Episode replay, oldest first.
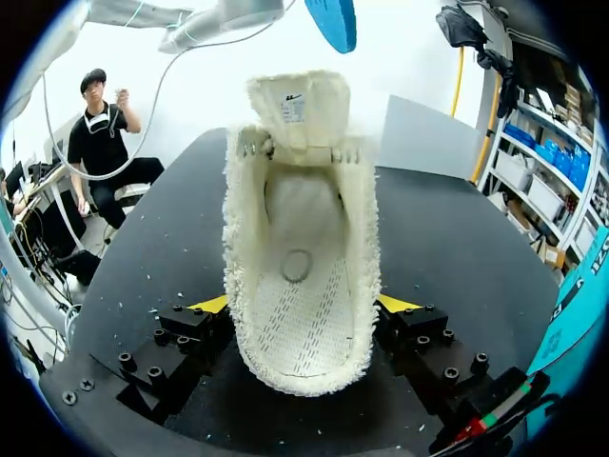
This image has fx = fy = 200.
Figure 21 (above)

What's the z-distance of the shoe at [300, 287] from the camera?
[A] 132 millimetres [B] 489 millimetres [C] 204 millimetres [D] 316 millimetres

A

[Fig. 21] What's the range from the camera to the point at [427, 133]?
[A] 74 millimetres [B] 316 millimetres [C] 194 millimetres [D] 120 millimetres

B

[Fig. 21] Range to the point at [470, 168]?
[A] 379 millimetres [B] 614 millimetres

A

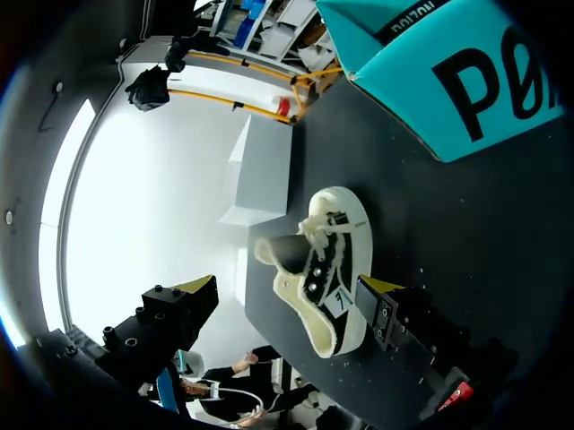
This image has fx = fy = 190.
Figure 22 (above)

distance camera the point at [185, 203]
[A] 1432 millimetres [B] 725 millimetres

A

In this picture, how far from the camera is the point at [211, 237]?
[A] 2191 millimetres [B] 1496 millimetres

B

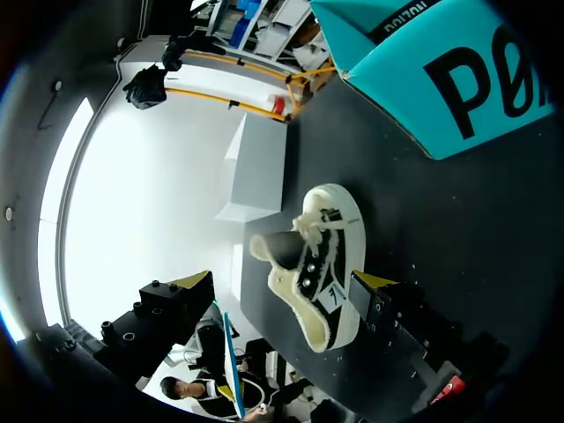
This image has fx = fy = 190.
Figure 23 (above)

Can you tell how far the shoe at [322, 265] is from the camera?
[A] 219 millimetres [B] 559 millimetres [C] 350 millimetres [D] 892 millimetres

A

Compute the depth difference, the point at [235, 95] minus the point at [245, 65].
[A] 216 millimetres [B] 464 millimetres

B

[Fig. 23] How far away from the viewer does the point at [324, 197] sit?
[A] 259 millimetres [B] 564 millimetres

A

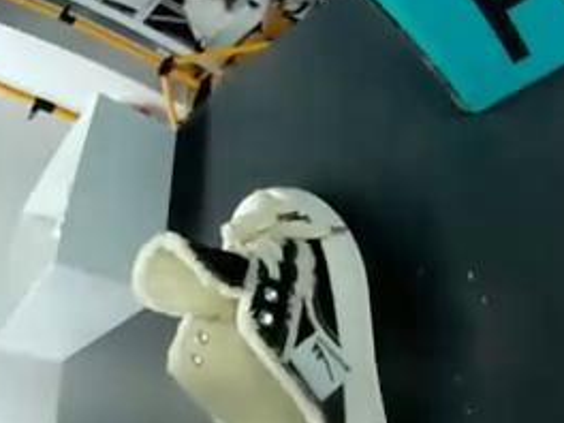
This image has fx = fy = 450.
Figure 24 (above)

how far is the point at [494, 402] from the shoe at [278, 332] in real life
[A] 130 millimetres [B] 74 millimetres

A

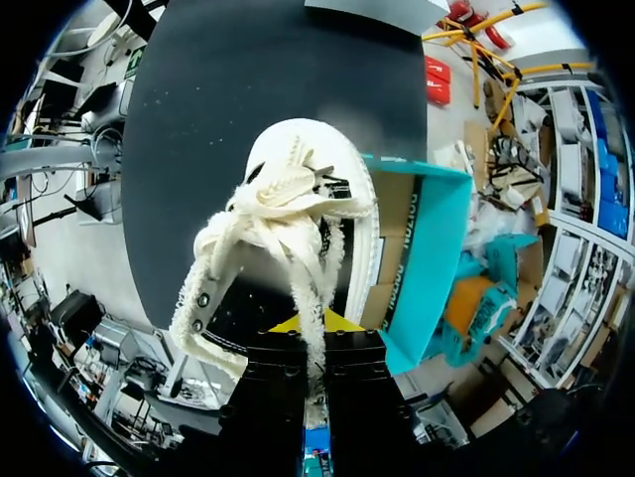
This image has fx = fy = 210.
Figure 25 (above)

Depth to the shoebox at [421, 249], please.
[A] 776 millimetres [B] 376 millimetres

B

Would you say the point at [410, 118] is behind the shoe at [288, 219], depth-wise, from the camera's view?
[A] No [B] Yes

B

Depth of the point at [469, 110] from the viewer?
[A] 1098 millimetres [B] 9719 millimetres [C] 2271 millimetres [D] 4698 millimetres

A

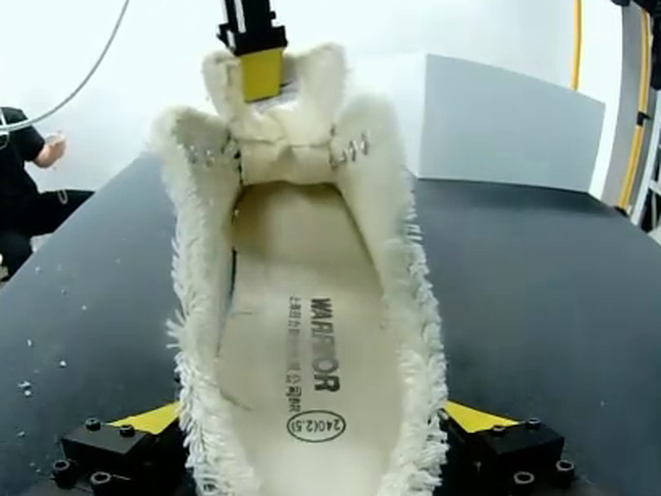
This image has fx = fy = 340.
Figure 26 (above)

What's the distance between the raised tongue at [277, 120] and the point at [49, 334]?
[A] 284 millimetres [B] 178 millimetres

B

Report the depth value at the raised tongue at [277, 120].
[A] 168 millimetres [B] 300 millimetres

A

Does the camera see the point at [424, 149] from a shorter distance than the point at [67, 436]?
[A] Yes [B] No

B

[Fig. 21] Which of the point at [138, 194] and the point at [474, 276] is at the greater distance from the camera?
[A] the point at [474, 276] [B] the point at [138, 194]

B

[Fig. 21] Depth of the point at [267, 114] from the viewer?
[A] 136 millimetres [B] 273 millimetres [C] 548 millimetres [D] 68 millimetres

A

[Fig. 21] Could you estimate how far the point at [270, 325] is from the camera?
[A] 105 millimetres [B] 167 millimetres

A

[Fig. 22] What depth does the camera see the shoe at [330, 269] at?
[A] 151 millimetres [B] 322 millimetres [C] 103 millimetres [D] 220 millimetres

D

